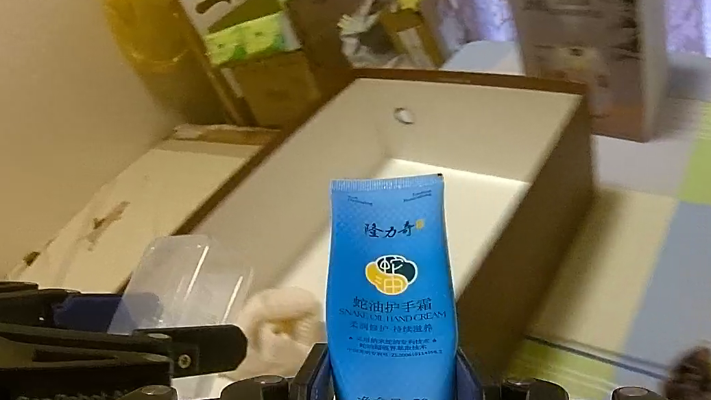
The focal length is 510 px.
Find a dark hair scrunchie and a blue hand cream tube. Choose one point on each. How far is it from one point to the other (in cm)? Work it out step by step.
Dark hair scrunchie: at (709, 389), depth ≈ 25.1 cm
Blue hand cream tube: at (391, 303), depth ≈ 14.1 cm
Difference across the image ≈ 20.2 cm
Depth difference = 25.1 - 14.1 = 11.0 cm
Total distance = √(difference across the image² + depth difference²) = √(20.2² + 11.0²) = 23.0 cm
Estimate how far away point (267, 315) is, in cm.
37.3
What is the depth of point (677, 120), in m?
0.472
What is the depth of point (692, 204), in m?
0.390
